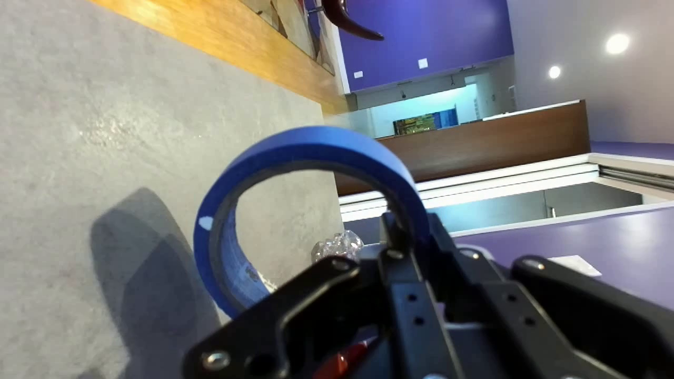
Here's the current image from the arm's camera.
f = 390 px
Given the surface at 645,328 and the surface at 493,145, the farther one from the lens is the surface at 493,145.
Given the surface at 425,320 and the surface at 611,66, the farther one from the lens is the surface at 611,66.
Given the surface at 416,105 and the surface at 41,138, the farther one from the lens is the surface at 416,105.
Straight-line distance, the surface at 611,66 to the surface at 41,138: 3.60 m.
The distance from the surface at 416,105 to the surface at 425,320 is 5.97 m.
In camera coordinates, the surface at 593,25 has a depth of 3.02 m.
